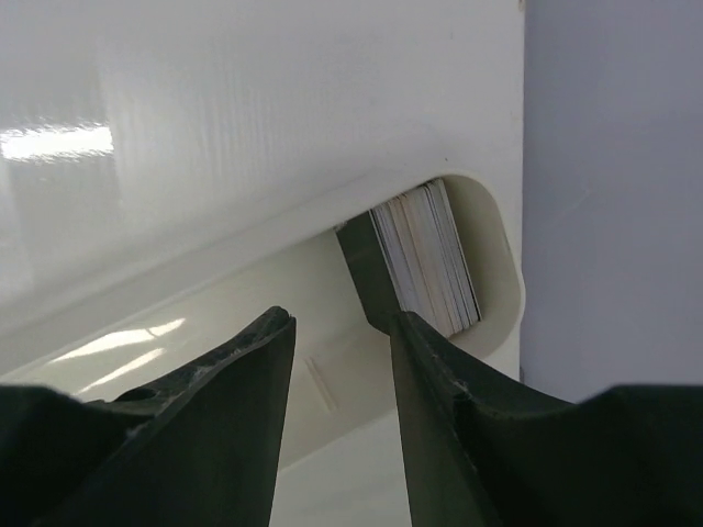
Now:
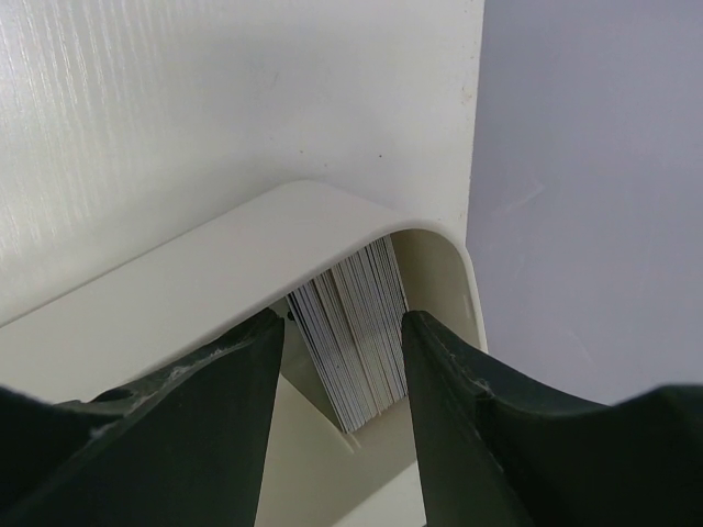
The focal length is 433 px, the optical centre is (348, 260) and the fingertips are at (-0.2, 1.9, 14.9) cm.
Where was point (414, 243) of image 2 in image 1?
[462, 195]
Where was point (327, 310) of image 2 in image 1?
[400, 236]
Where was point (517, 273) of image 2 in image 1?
[571, 264]
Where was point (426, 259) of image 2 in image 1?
[471, 209]
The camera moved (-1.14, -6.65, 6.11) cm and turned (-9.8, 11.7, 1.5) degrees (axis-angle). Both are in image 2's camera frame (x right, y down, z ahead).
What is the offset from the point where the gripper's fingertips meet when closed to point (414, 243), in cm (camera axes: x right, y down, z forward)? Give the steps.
Match in image 1: (462, 195)
Lens distortion: small
Without the rotation = (462, 195) rotated by (9.8, -11.7, -1.5) degrees = (371, 118)
Disparity in y = 118 − 243 = -125 px
Pixels from centre = 118 − 260 = -142 px
Depth = (focal length × move down − pixels from centre × move ahead) ÷ disparity = (433 × (-6.65) − (-142) × 6.11) ÷ (-125) = (-2879.45 − (-867.62)) ÷ (-125) = -2011.83 ÷ (-125) = 16.1 cm
Right of the camera = (x − centre x) × depth ÷ focal length = (414 − 348) × 16.1 ÷ 433 = 2.5 cm
Down from the camera = (y − centre y) × depth ÷ focal length = (243 − 260) × 16.1 ÷ 433 = -0.6 cm
From the fingertips = (right, down, depth) − fingertips = (2.5, -0.6, 16.1) − (-0.2, 1.9, 14.9) = (2.7, -2.5, 1.2) cm
Is that point where the fingertips would close? no
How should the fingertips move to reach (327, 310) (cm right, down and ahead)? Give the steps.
Match in image 1: (400, 236)
Lens distortion: small
Without the rotation = (400, 236) rotated by (9.8, -11.7, -1.5) degrees = (310, 160)
Disparity in y = 160 − 310 = -150 px
Pixels from centre = 160 − 260 = -100 px
Depth = (focal length × move down − pixels from centre × move ahead) ÷ disparity = (433 × (-6.65) − (-100) × 6.11) ÷ (-150) = (-2879.45 − (-611)) ÷ (-150) = -2268.45 ÷ (-150) = 15.1 cm
Right of the camera = (x − centre x) × depth ÷ focal length = (327 − 348) × 15.1 ÷ 433 = -0.7 cm
Down from the camera = (y − centre y) × depth ÷ focal length = (310 − 260) × 15.1 ÷ 433 = 1.7 cm
From the fingertips = (right, down, depth) − fingertips = (-0.7, 1.7, 15.1) − (-0.2, 1.9, 14.9) = (-0.5, -0.2, 0.2) cm
Is that point where the fingertips would close? yes
